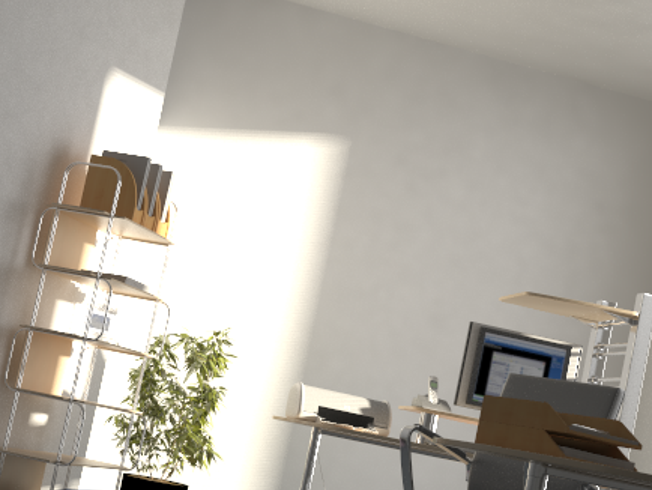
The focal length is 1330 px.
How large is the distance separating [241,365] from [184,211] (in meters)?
0.89

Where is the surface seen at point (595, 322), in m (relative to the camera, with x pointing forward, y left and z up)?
(6.13, -1.25, -0.36)

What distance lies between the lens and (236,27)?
7423 mm

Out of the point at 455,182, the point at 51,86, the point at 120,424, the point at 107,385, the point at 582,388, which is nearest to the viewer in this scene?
the point at 582,388

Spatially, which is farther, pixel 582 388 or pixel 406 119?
pixel 406 119

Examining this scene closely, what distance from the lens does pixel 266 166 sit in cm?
737

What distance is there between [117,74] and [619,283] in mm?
3235

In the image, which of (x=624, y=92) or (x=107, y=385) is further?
(x=624, y=92)

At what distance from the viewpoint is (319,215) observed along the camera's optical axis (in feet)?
24.3

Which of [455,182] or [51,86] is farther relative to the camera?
[455,182]

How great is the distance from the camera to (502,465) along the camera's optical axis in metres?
4.61

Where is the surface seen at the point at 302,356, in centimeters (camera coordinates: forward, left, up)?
(729, 13, -61)

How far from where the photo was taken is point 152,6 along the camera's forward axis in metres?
6.26

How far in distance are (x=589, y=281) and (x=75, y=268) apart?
3189 mm

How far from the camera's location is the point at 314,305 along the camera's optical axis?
24.1ft

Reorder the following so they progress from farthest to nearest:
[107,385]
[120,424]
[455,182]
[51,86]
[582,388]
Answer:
[455,182] > [107,385] > [120,424] > [51,86] > [582,388]

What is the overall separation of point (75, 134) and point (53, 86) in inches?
11.2

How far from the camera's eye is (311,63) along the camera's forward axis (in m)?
7.48

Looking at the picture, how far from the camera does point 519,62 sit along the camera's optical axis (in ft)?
25.1

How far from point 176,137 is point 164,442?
5.65ft

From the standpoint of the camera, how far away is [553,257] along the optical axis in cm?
761

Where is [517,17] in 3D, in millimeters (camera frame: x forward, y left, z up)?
(6931, -989, 1167)

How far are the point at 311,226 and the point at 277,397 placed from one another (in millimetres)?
960
